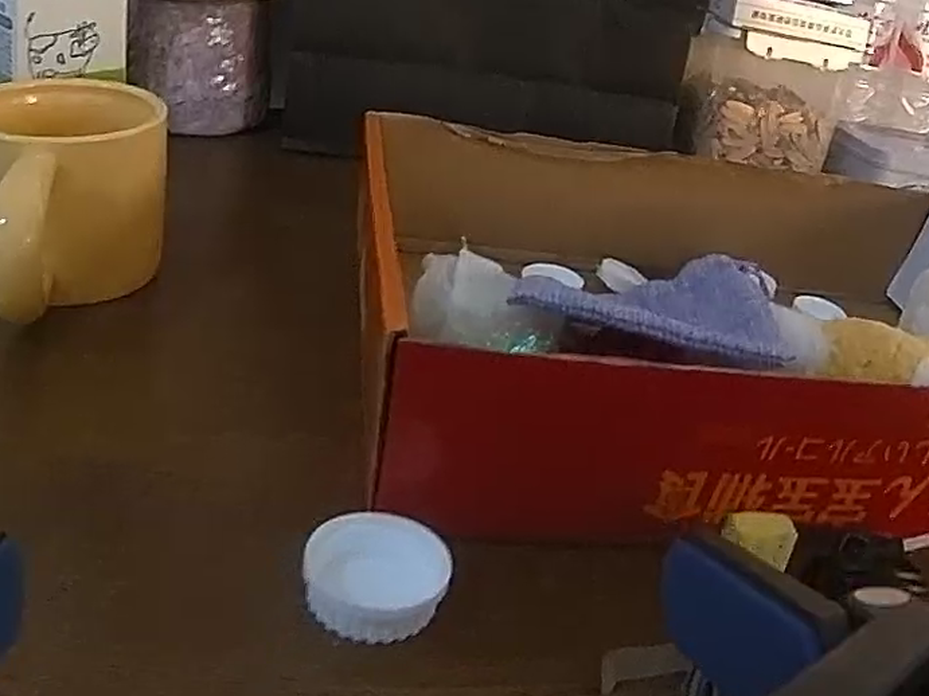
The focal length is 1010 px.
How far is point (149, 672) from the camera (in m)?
0.251
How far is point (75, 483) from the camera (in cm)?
32.0
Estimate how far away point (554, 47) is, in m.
0.621
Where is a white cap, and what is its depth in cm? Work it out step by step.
Location: (375, 579)
Edges: (301, 579), (452, 579)
Span in pixels = 452 - 301 = 151 px
Actual span ≈ 4.2 cm
Depth = focal length * actual span / span in pixels = 1010 * 4.2 / 151 = 28.1 cm
